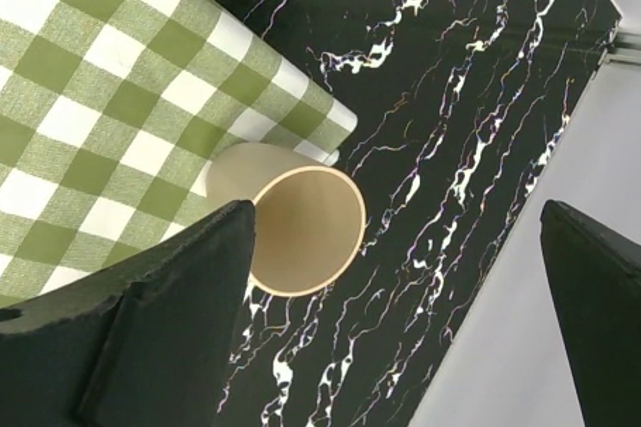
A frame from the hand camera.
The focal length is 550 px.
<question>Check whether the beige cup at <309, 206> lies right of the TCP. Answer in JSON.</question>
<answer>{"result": false}</answer>
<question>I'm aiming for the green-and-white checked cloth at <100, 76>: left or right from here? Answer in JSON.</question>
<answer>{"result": "left"}</answer>
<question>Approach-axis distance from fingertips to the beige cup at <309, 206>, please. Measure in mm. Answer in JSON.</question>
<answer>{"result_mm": 117}</answer>
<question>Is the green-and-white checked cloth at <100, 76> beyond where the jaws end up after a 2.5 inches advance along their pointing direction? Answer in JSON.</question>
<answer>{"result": true}</answer>
